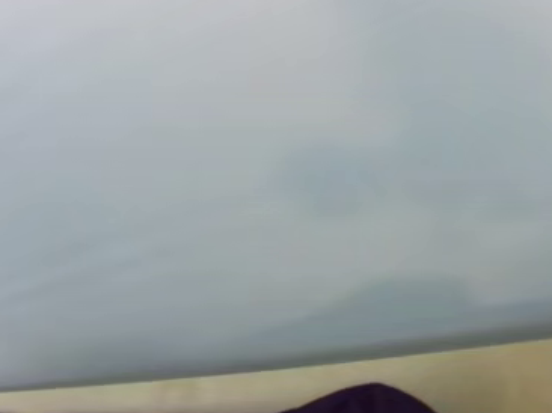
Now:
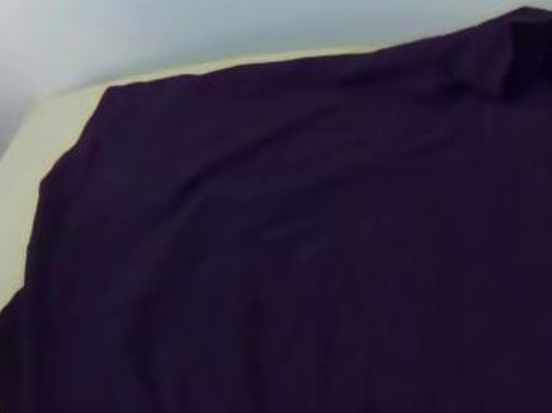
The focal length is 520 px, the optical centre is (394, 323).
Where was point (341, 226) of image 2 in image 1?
out of view
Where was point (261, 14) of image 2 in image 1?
[59, 341]
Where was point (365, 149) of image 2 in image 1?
out of view
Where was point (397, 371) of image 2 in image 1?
out of view
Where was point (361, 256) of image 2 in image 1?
out of view
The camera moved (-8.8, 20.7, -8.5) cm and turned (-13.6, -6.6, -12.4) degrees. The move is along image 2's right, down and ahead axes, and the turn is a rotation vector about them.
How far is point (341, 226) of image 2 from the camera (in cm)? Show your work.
Same point in image 1: out of view, so can't triangulate
Depth ≈ 37.4 cm
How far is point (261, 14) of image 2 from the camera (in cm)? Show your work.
Same point in image 1: (59, 341)
Lens distortion: too large to triangulate
Depth ≈ 49.0 cm
